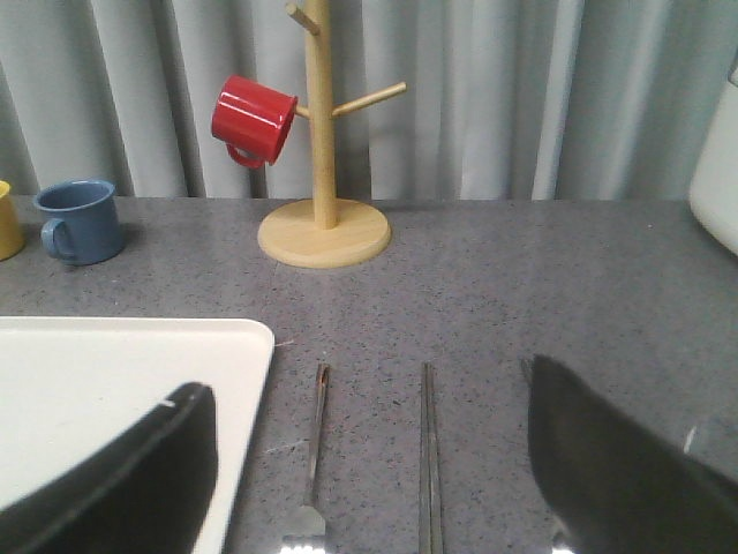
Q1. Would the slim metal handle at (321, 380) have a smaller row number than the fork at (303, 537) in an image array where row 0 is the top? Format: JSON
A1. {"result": "yes"}

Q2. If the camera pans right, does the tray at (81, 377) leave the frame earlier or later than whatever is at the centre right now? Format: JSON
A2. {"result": "earlier"}

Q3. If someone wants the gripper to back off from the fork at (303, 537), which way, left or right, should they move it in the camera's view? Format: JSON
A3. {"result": "right"}

